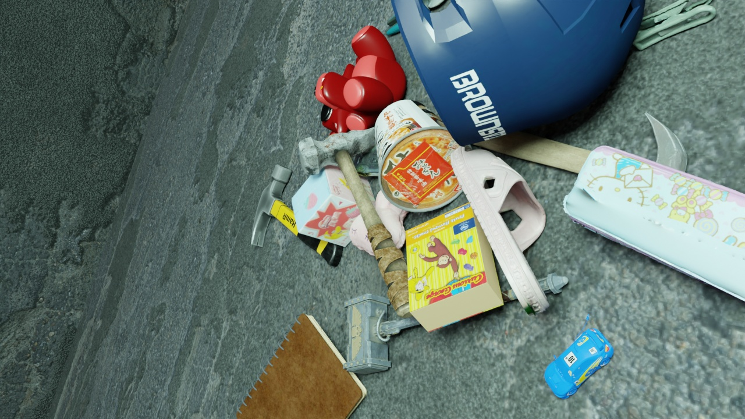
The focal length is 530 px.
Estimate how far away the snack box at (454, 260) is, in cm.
60.1
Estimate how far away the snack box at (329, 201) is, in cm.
84.0
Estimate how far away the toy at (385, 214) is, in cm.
77.0
